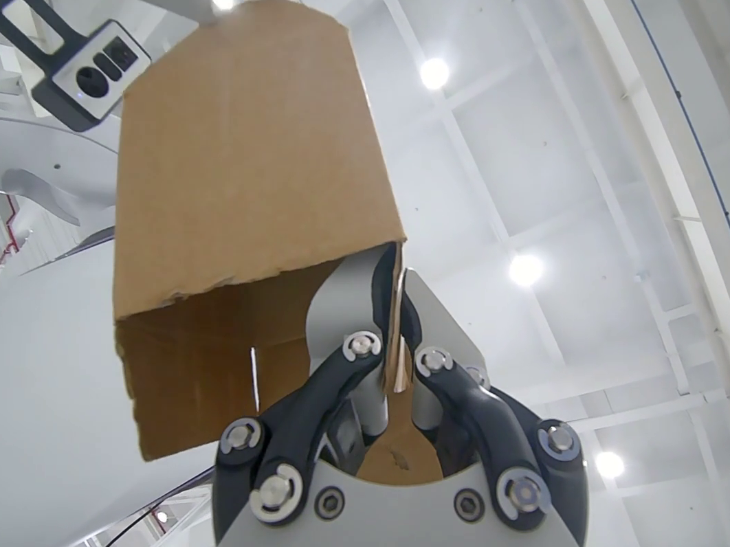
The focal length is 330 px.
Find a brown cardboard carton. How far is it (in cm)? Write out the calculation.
Location: (254, 176)
Edges: (115, 254), (388, 179)
Apparent size = sqrt((388 - 115)^2 + (254 - 179)^2) = 283 px
Physical size ≈ 9.0 cm
Distance = focal length * physical size / apparent size = 330 * 9.0 / 283 = 10.5 cm
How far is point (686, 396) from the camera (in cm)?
429.0
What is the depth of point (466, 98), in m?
4.554
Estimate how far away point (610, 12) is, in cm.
356.4
